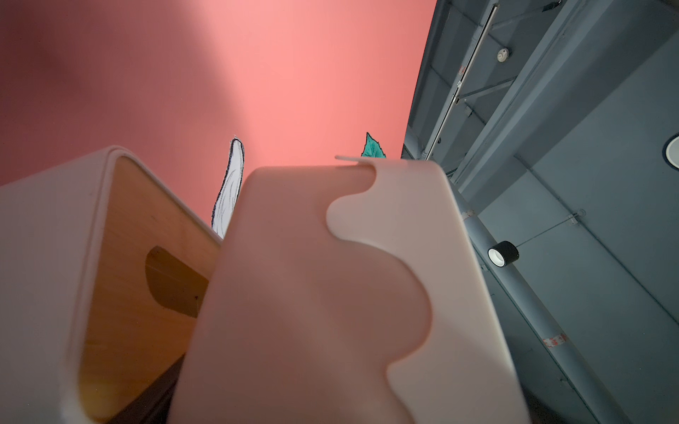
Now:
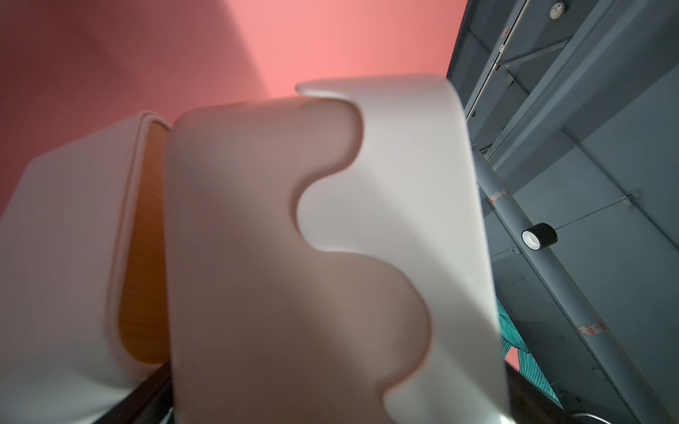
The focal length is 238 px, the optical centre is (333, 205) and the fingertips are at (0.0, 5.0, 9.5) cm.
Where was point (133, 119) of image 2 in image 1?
[99, 156]
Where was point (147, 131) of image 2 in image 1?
[114, 169]
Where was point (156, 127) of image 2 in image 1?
[125, 163]
